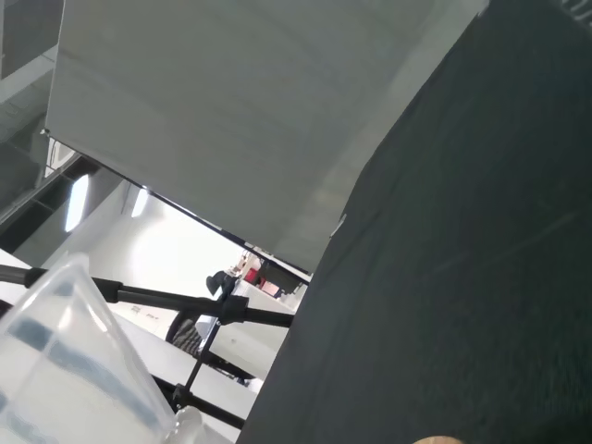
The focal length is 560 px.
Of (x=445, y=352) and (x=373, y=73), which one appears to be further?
(x=373, y=73)

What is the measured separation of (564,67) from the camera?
1.021ft

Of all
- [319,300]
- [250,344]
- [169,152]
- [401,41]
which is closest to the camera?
[319,300]

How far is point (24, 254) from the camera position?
584.5cm

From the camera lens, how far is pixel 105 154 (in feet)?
6.35

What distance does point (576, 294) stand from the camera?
182 millimetres

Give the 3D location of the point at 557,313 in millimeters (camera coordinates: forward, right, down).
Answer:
(186, 84, 30)

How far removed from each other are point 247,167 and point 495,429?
1652mm

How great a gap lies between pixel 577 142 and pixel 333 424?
0.21 metres

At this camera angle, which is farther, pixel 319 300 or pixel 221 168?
pixel 221 168

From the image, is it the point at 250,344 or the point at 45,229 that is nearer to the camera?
the point at 250,344

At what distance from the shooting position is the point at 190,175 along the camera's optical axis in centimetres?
190.8

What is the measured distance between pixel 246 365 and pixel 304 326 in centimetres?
199.8

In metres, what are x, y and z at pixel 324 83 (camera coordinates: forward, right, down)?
(1.455, 0.066, -0.359)

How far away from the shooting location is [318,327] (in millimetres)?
537

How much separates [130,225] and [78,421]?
6.54 m

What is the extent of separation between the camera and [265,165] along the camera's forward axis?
5.798 feet

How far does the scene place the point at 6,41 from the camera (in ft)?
15.18

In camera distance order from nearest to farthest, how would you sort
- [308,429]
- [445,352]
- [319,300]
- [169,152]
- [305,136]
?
[445,352] → [308,429] → [319,300] → [305,136] → [169,152]

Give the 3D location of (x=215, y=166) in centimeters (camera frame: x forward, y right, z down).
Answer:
(183.9, -27.2, -18.3)

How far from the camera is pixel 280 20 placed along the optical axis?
1329mm

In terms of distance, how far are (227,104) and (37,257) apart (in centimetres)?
499.2

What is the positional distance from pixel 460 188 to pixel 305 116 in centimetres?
123.2
